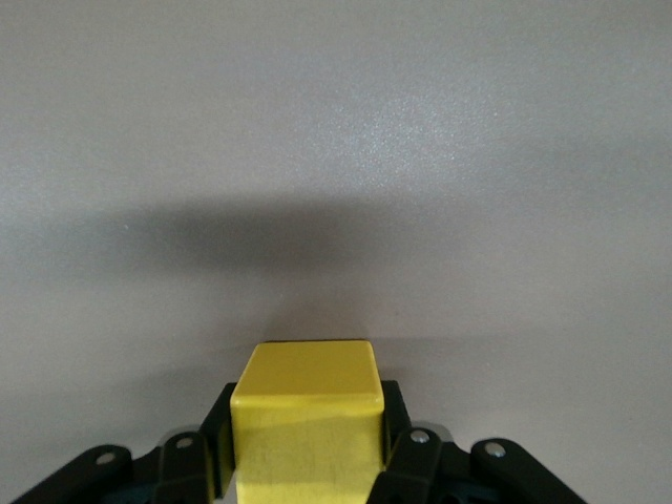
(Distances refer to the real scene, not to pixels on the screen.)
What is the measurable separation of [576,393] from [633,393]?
0.025 meters

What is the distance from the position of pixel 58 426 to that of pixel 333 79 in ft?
0.600

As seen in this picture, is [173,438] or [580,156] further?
[580,156]

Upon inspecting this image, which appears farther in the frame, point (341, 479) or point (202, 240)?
point (202, 240)

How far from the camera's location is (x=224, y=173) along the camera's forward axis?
0.511 ft

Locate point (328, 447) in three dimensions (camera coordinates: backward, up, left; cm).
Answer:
(-12.7, -6.1, 0.3)

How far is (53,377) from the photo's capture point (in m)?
0.168

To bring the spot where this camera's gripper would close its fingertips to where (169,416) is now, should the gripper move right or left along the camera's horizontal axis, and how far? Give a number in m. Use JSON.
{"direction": "left", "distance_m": 0.061}

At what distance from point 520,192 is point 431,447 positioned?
0.337ft

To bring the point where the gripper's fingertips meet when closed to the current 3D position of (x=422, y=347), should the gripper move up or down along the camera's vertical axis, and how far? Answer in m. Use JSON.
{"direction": "up", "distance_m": 0.021}

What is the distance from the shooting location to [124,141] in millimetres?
153

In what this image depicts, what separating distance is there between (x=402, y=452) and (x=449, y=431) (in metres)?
0.079

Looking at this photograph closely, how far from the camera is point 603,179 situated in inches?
6.28

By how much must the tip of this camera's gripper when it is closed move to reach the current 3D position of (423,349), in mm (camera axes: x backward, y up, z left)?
(-5, 20, -46)

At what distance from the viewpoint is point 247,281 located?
16.3 centimetres

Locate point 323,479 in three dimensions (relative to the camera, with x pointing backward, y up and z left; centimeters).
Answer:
(-12.8, -7.2, 0.5)

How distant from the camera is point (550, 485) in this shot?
0.304 ft

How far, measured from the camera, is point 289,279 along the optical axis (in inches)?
6.45

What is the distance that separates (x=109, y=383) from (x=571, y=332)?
195 mm

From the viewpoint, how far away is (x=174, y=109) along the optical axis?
5.97 inches

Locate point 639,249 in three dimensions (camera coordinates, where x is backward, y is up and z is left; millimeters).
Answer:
(-165, 2, -123)

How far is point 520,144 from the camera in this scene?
157mm

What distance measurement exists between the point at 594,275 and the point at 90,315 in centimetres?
20.7

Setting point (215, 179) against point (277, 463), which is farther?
point (215, 179)

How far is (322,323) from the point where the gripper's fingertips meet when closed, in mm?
31
